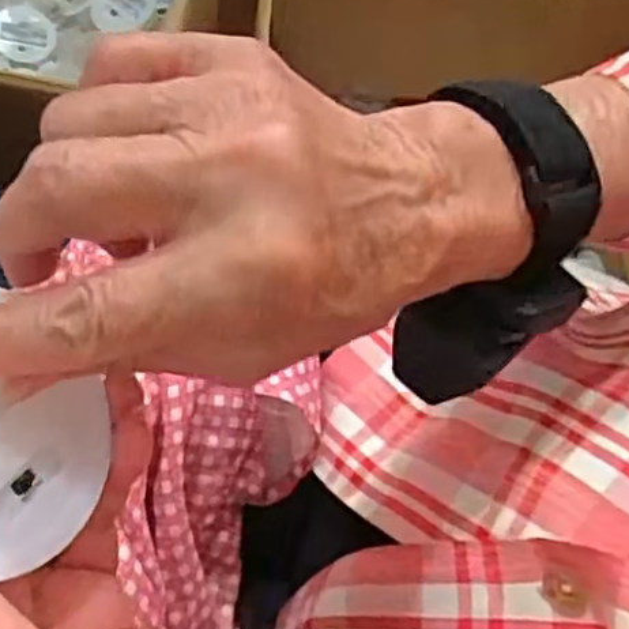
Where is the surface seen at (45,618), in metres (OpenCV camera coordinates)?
(-0.065, 0.072, 0.212)

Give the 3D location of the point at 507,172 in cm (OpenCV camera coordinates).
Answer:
(5.3, -4.1, 25.6)

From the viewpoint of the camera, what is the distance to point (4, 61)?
31.99 inches

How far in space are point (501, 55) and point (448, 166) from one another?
59.3 cm

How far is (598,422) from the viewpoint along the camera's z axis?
317 mm

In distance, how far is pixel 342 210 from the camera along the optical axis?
204mm

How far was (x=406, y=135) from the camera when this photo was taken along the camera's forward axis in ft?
0.810

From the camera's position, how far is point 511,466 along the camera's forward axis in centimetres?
31.8

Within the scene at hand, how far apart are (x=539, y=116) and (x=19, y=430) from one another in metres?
0.174

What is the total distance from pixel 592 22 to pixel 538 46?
4.6cm

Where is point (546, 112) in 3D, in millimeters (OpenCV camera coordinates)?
(68, -61, 270)

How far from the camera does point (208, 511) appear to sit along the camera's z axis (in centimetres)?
36.9

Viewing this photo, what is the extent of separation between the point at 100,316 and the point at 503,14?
25.97 inches

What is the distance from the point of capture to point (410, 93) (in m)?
0.835

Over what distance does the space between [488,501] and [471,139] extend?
127 mm

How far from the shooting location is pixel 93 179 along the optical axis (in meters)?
0.184

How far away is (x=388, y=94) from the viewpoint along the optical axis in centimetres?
82.8
